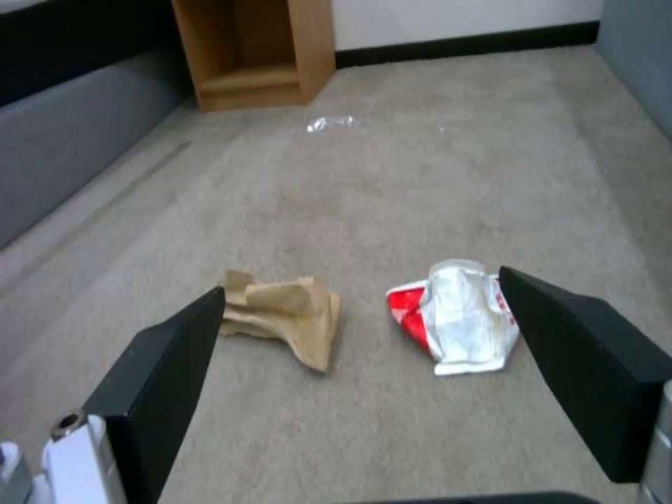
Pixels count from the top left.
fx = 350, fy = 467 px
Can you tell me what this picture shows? It shows a gripper's view of a beige carpeted floor with a few crumpled pieces of litter on it and an open wooden unit near the back wall.
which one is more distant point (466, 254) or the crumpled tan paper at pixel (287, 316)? point (466, 254)
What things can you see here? I can see a crumpled tan piece that looks like paper, a crumpled red and silvery-white item, a bit of clear shiny material, a wooden cabinet and two black gripper fingers.
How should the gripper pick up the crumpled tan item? Close the fingers gently around its raised folds and lift slowly so it doesn't tear.
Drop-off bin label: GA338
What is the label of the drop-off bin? The drop-off bin label is GA338.
